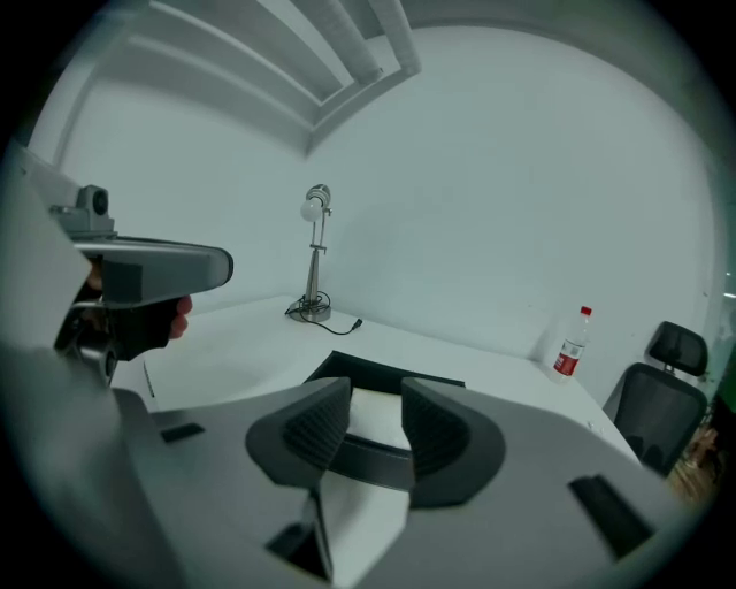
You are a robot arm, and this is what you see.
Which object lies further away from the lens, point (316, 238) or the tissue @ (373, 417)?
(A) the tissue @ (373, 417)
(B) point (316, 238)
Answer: B
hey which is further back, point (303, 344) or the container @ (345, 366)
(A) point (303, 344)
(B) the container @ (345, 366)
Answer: A
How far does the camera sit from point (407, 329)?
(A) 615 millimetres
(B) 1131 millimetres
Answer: A
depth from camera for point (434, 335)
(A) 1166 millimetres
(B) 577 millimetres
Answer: B
